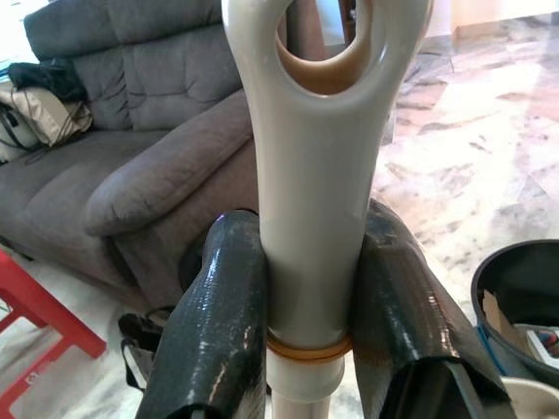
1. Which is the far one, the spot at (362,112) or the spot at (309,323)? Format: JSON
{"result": "spot at (309,323)"}
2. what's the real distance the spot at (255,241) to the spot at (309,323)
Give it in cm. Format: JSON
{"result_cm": 2.2}
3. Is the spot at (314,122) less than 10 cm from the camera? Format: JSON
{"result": true}
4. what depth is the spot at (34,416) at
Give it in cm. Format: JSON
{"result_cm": 109.3}
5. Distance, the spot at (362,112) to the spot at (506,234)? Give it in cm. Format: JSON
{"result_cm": 128.6}
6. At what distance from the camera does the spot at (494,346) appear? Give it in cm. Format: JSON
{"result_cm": 64.9}
